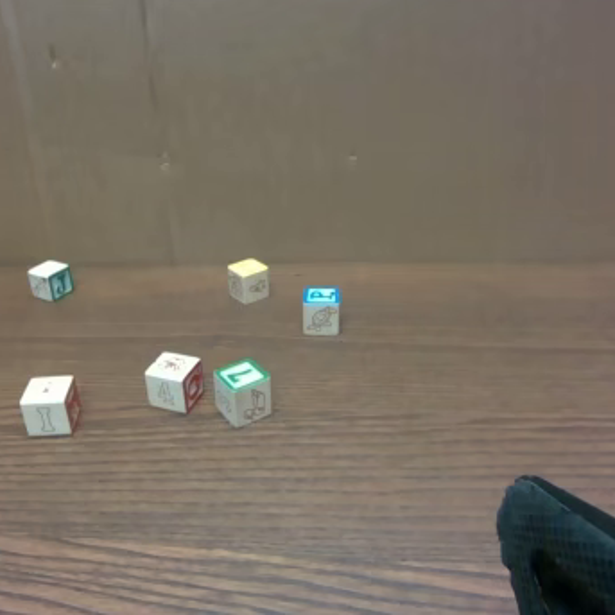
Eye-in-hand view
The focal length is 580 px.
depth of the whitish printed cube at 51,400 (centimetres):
38.8
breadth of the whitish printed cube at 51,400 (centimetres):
3.9
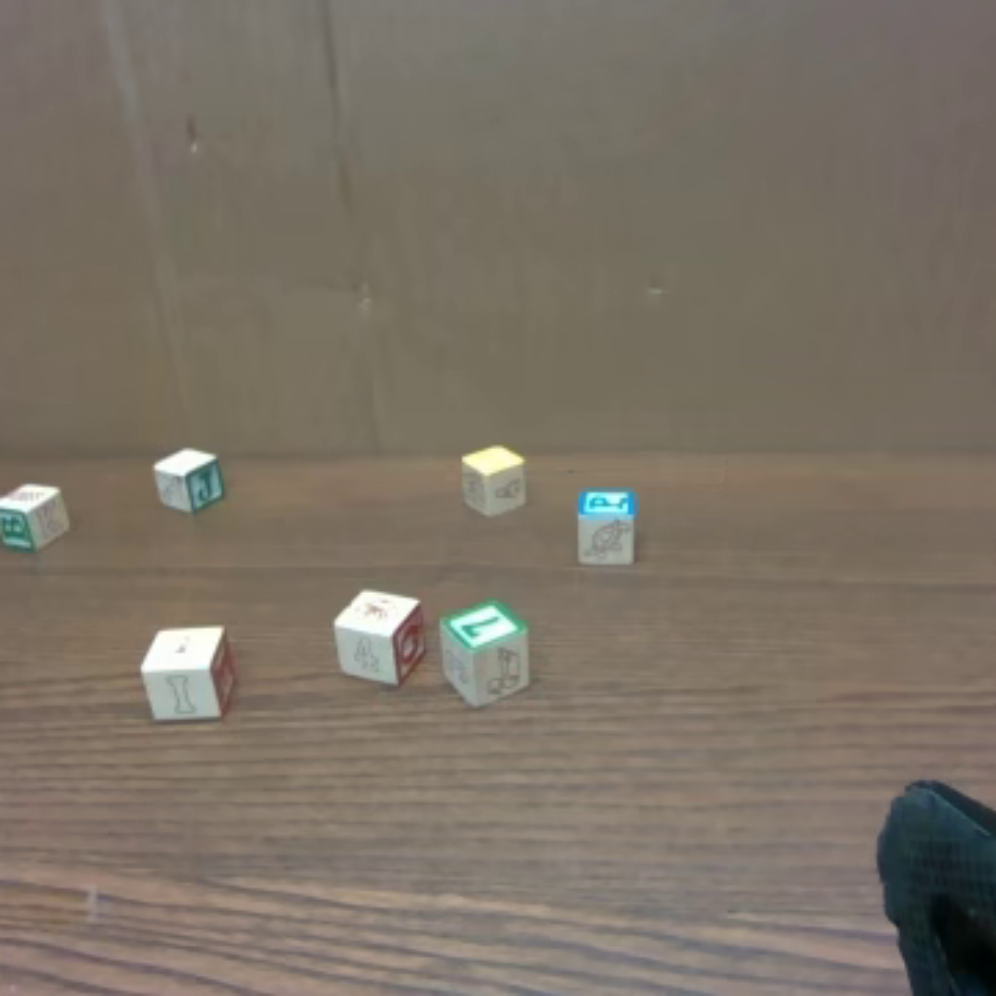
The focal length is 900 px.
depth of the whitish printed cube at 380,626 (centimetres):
40.3
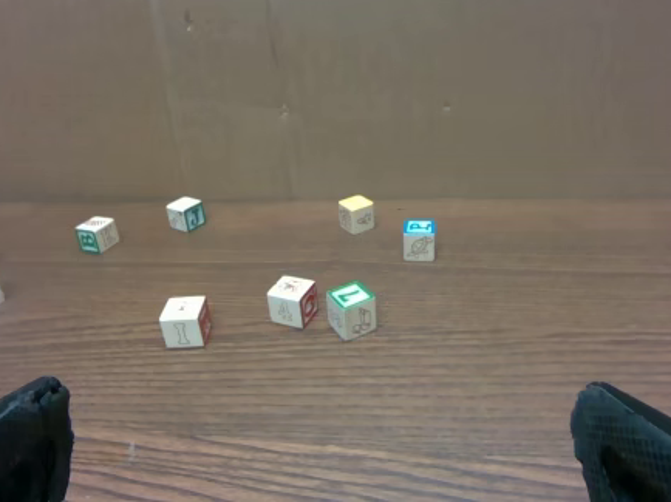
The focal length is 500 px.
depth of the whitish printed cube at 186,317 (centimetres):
38.8
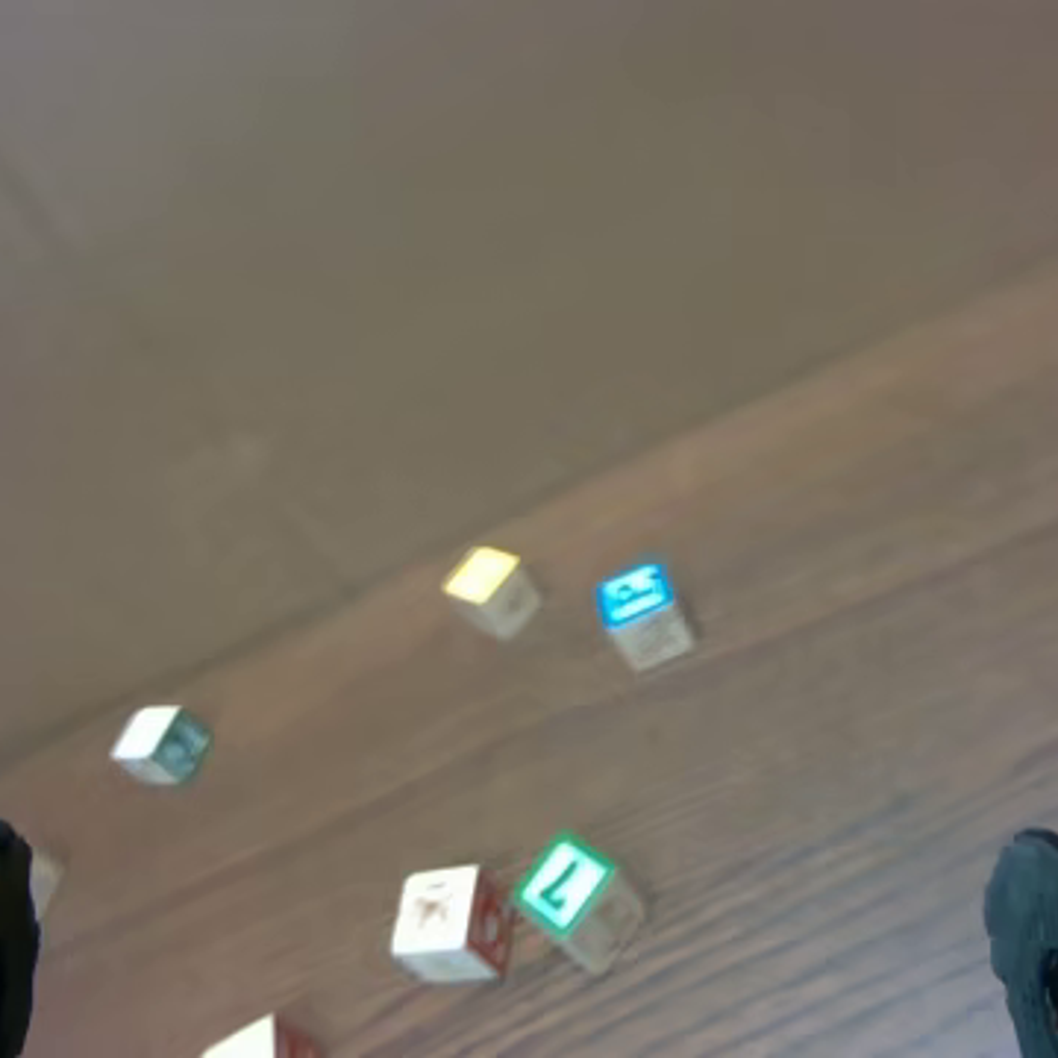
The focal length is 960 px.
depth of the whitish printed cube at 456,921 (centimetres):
33.4
